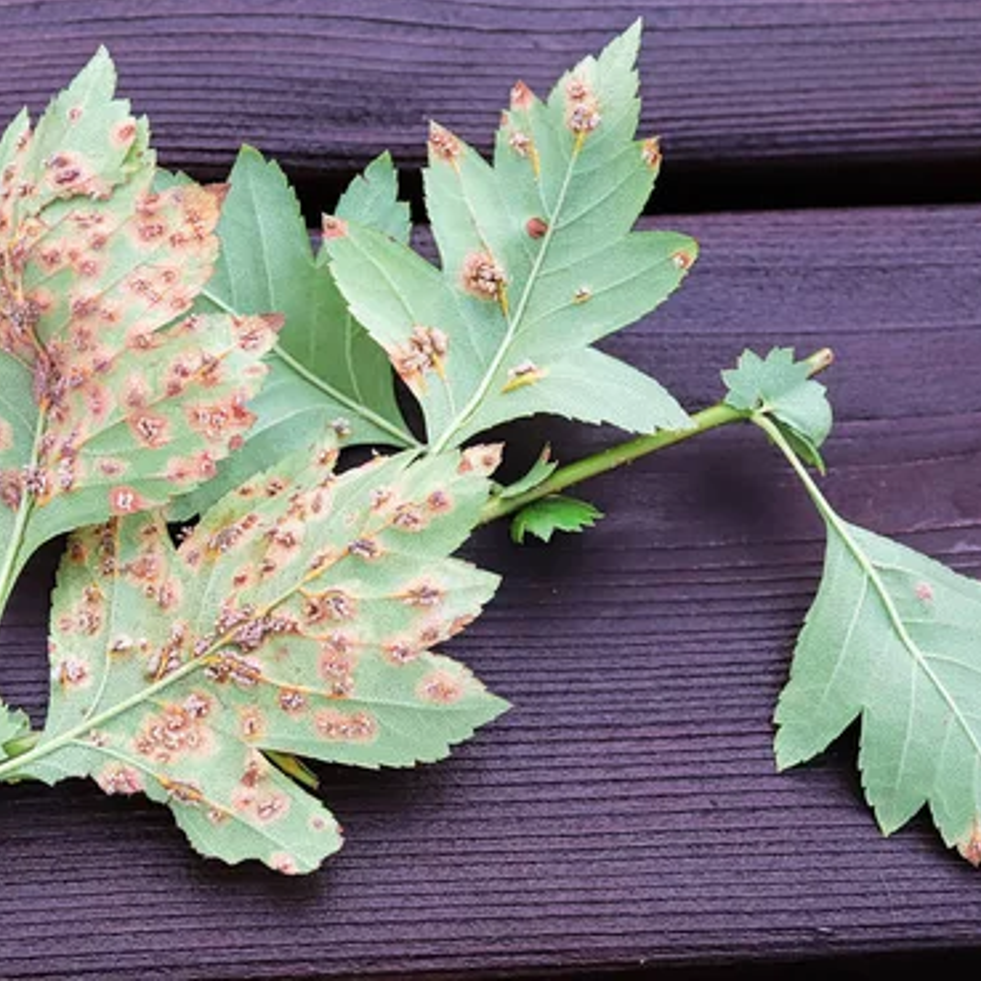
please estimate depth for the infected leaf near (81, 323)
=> Approximately 31.5 cm
